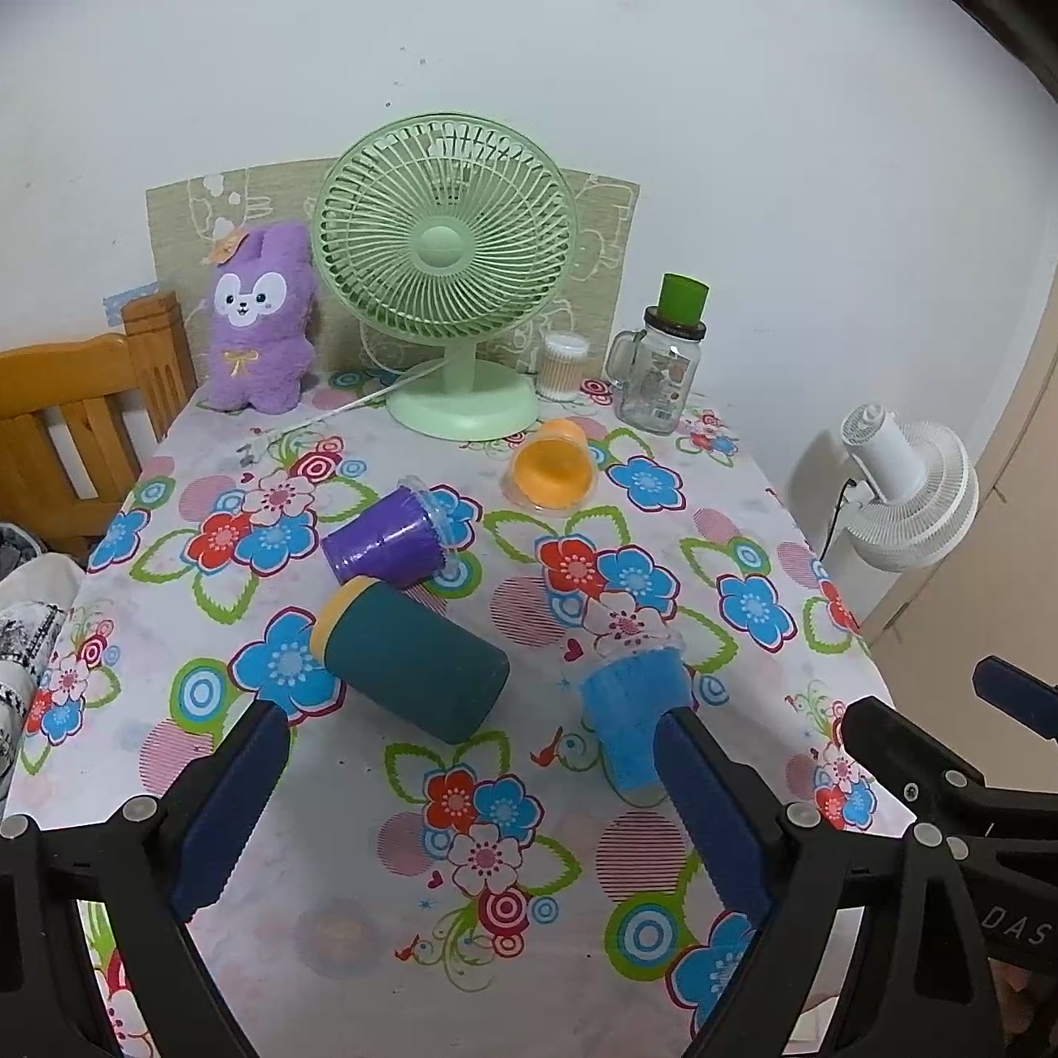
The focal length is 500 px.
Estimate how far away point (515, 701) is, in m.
0.317
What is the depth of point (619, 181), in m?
0.448
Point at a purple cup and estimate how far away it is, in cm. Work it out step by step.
Pixel: (384, 542)
Endpoints: (333, 572), (433, 521)
Span in the image = sqrt((433 - 333)^2 + (572 - 521)^2) = 112 px
Physical span ≈ 7.5 cm
Distance = focal length * physical span / span in the image = 500 * 7.5 / 112 = 33.5 cm
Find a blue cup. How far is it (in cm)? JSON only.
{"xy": [628, 717], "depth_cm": 25.8}
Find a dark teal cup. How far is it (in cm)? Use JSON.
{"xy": [417, 660], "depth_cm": 27.4}
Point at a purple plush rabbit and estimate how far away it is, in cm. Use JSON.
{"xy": [258, 318], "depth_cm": 46.3}
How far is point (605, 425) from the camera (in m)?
0.561
